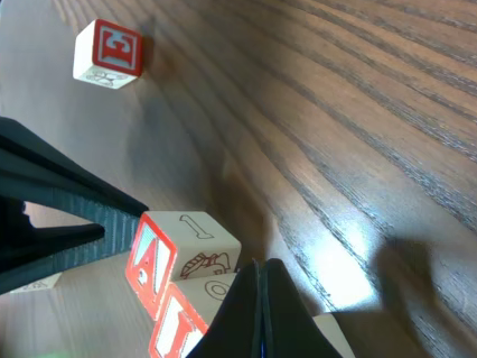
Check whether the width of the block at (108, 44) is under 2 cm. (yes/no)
No
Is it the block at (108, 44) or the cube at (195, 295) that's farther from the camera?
The block
